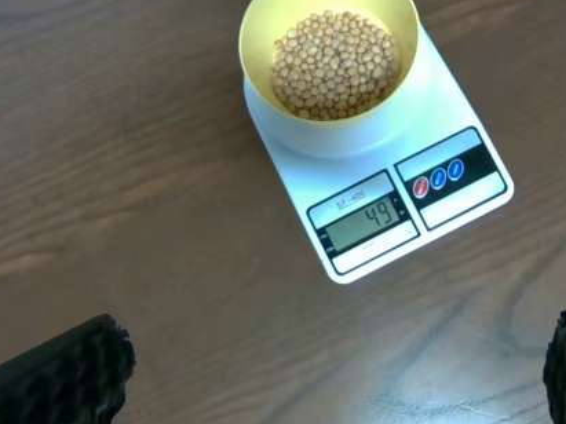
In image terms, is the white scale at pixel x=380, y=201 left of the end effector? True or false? false
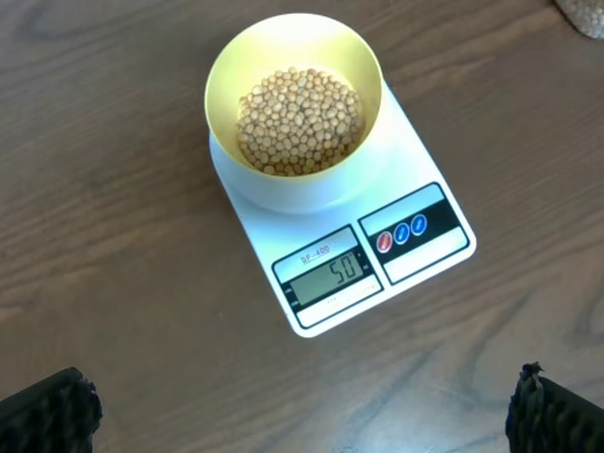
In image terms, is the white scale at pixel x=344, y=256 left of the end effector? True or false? false
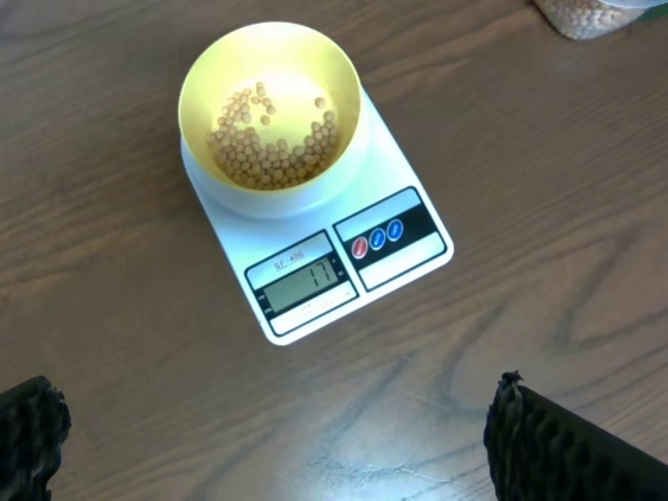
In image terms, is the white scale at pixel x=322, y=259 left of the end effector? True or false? false
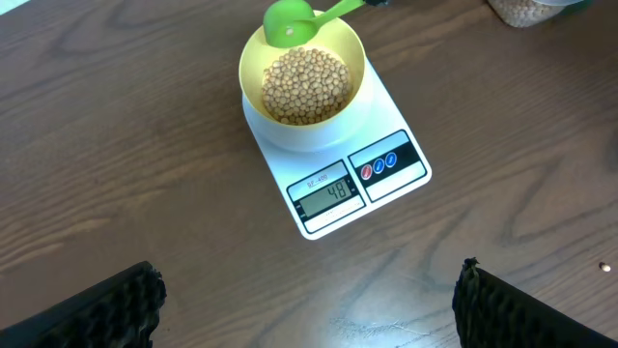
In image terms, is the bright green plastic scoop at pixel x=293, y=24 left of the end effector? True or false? true
